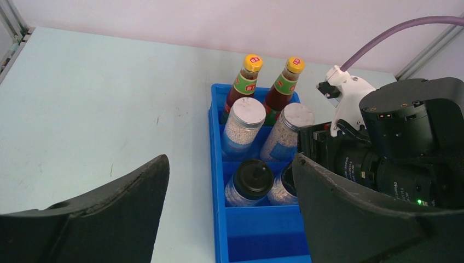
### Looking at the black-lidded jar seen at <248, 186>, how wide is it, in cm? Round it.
around 6 cm

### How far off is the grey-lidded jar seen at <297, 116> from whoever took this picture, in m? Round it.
around 0.40 m

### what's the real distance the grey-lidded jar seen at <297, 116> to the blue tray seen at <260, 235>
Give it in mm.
around 226 mm

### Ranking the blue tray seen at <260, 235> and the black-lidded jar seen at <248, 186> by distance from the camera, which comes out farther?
the blue tray

